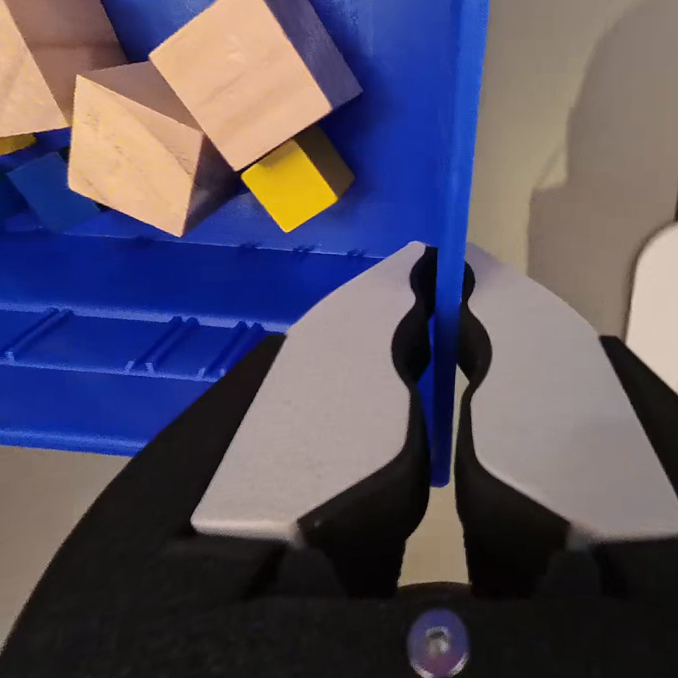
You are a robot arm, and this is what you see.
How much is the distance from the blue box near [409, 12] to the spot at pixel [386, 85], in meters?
0.024m
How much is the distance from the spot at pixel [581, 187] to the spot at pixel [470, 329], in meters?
0.202m
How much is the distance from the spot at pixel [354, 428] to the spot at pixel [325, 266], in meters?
0.135m
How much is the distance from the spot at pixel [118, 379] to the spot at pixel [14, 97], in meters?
0.091m
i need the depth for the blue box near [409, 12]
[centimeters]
15.2cm
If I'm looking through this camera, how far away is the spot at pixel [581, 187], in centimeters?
24.9cm
